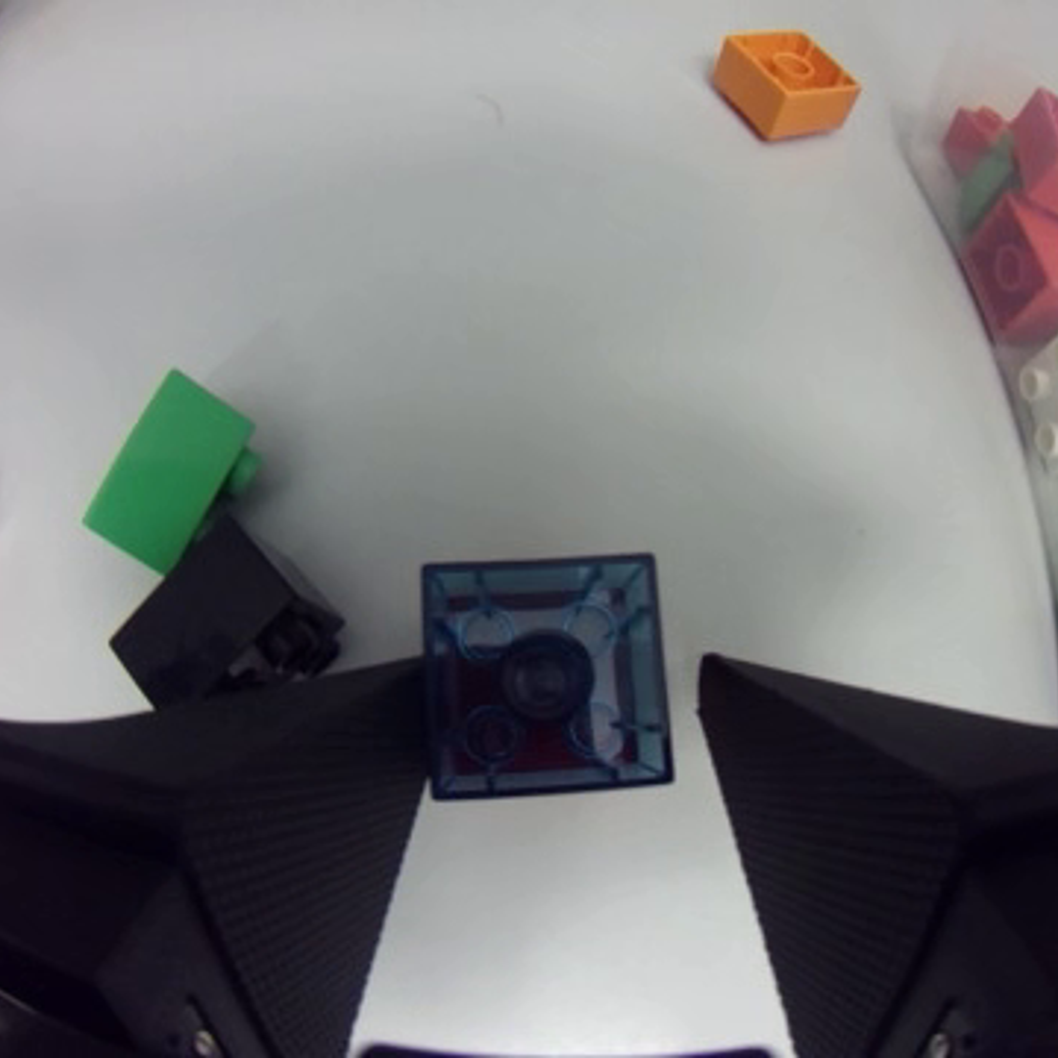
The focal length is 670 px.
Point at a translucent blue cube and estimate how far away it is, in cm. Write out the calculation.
Pixel: (545, 671)
Edges: (428, 683), (662, 666)
Span in the image = sqrt((662 - 428)^2 + (683 - 666)^2) = 235 px
Real span ≈ 3.3 cm
Distance = focal length * real span / span in the image = 670 * 3.3 / 235 = 9.4 cm
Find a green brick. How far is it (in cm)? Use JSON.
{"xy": [186, 459], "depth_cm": 10.0}
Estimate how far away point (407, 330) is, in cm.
14.5
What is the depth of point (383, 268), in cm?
15.0
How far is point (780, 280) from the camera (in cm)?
15.9
